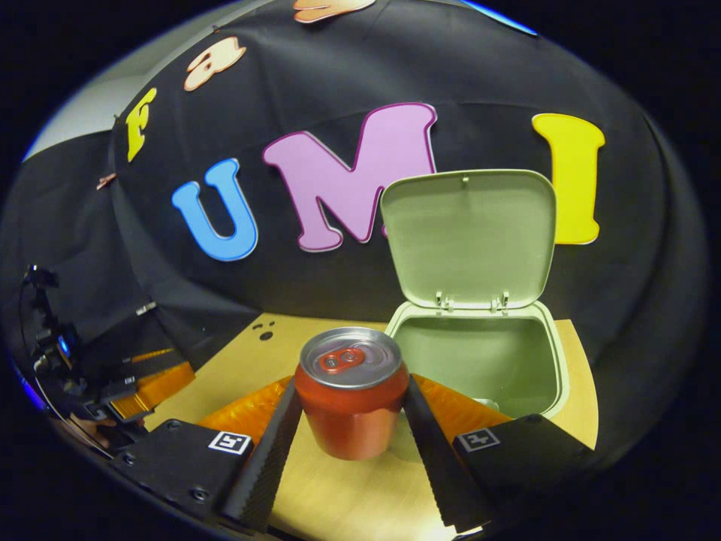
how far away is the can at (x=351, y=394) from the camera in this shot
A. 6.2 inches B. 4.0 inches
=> B.
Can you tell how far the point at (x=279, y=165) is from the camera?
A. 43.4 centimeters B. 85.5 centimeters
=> A.
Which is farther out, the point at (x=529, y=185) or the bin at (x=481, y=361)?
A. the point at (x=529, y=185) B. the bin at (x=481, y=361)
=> B.
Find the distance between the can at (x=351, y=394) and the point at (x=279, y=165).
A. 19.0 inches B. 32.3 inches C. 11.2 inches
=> A.
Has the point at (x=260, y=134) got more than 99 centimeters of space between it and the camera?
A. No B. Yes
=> A.
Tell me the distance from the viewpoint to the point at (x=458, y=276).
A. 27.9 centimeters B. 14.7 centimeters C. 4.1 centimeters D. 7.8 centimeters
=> A.
